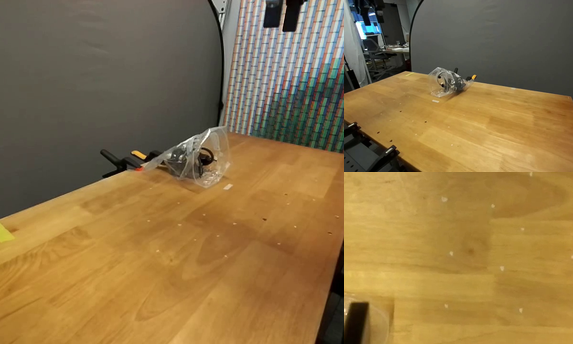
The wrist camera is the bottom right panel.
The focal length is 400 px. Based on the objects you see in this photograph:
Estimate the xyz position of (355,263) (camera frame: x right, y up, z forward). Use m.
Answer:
(-0.137, -0.008, 0.527)

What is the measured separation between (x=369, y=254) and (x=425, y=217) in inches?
3.51

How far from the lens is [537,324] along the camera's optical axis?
0.57m

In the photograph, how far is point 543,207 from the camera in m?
0.52

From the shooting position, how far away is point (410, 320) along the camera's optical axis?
0.56m

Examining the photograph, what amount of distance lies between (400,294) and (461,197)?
15.3cm

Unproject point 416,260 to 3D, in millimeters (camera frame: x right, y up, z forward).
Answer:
(-56, -4, 532)

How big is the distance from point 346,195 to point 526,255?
243 millimetres

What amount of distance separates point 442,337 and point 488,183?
8.64 inches

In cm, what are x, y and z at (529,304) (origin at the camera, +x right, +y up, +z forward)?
(9.5, -6.3, 56.1)

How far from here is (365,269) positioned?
0.53m

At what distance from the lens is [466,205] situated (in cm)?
51.4

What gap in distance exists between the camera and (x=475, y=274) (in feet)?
1.78

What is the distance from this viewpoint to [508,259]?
540 millimetres

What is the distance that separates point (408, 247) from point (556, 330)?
0.24 meters

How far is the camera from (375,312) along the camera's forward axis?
1.784 feet

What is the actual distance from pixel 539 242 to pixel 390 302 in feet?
0.69

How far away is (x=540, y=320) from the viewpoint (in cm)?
57.0
